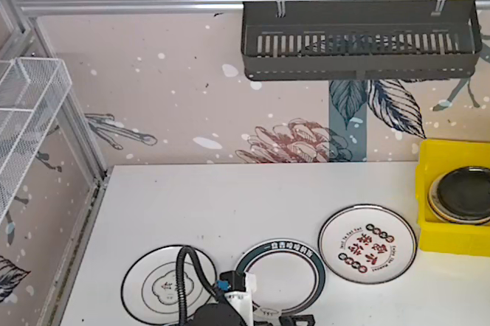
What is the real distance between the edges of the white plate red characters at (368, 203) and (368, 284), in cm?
17.8
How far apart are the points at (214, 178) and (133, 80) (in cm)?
28.8
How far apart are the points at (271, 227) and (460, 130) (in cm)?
49.2
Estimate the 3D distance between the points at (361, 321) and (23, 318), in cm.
63.2
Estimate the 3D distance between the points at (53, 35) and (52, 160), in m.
0.254
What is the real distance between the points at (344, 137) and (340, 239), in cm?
27.1
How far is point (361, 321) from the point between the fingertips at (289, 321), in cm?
19.0
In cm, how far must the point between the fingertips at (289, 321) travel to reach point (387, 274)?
26.8
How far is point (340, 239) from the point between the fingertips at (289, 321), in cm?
29.7
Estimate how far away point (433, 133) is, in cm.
125.2
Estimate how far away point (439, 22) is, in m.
0.964
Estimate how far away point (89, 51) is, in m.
1.071
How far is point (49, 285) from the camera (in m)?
1.100
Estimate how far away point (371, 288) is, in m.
1.047
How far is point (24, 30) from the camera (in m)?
0.983
